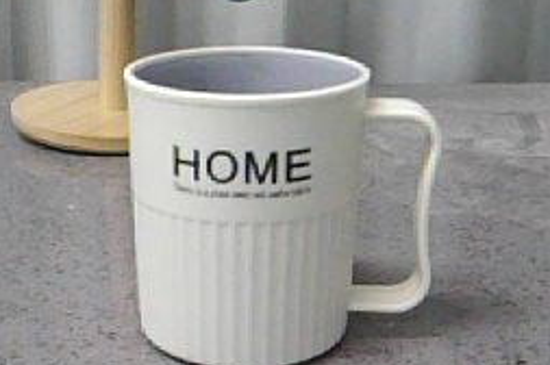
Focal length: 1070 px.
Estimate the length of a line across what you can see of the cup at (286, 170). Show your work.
Actual size ≈ 11.4 cm
Opposite edges: (279, 48), (297, 360)
Apparent size = sqrt((297 - 279)^2 + (360 - 48)^2) = 313 px
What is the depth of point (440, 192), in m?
0.54
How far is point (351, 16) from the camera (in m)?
0.79
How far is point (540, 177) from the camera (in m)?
0.57
